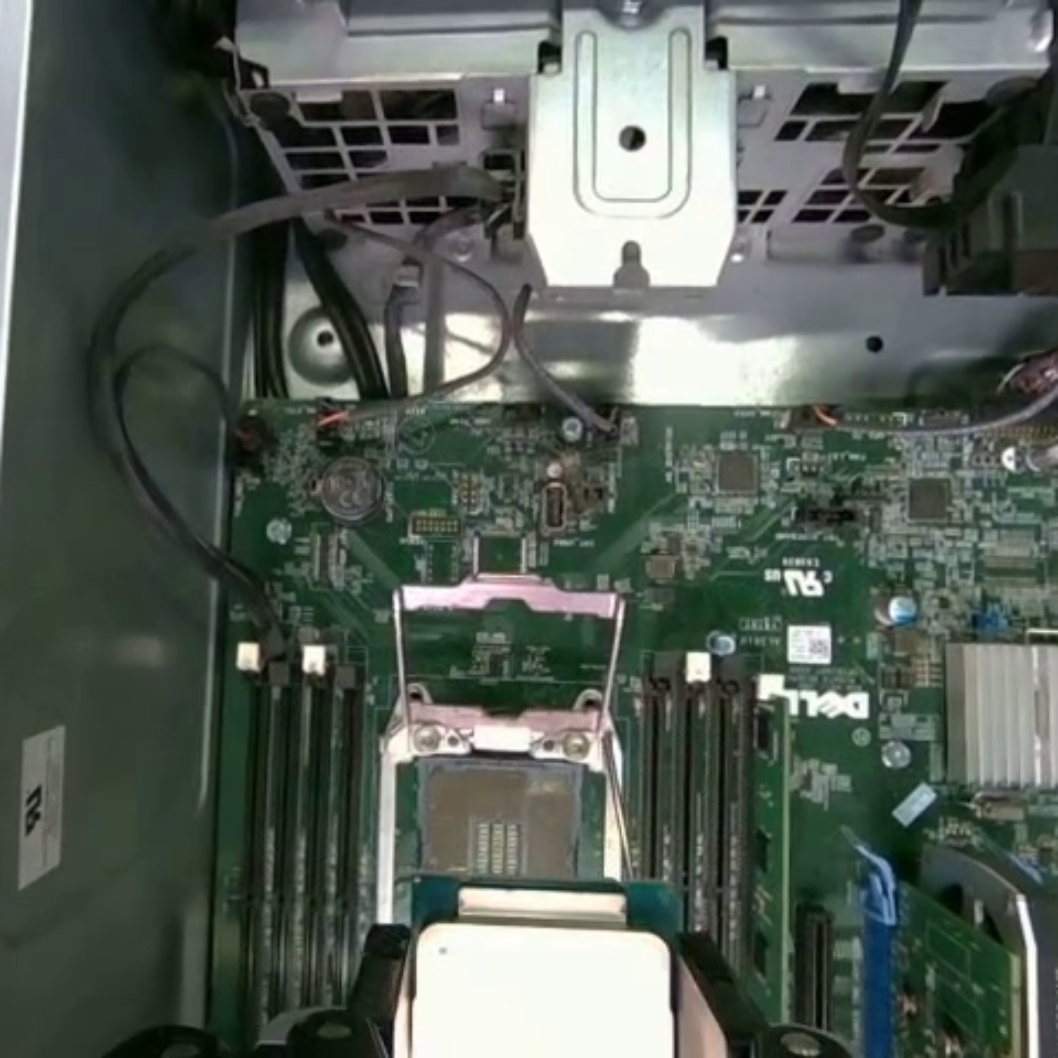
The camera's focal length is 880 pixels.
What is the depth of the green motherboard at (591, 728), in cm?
26.6
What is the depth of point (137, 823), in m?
0.23
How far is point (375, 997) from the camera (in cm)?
13.1
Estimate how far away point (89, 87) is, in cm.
17.7
